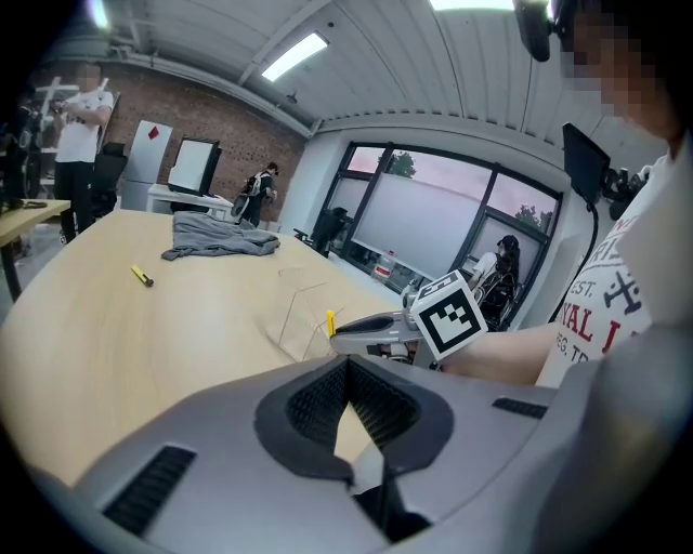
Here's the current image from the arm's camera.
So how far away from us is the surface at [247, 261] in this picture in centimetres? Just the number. 48.1
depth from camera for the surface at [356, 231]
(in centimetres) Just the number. 281.1
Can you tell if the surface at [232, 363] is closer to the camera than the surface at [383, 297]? yes
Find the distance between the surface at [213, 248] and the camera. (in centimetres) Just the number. 41.6
